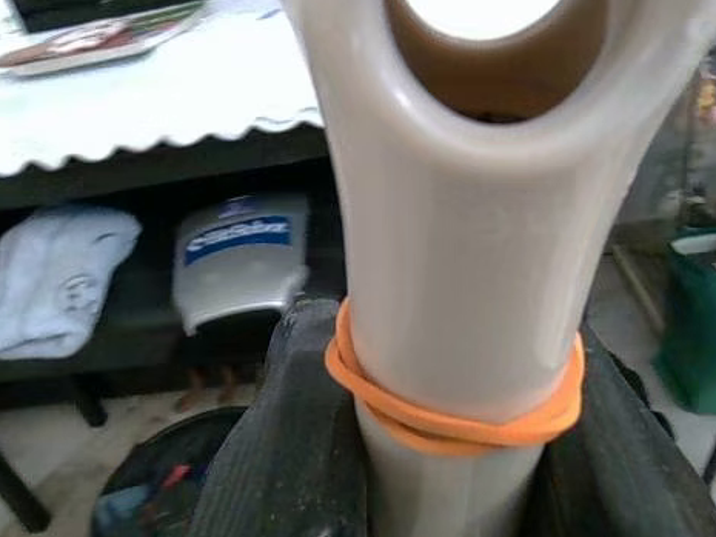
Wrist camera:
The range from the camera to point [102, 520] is 75.6 cm.
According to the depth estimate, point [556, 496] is 5.9 cm from the camera.
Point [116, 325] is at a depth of 79.3 cm.
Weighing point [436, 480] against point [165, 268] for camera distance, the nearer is point [436, 480].
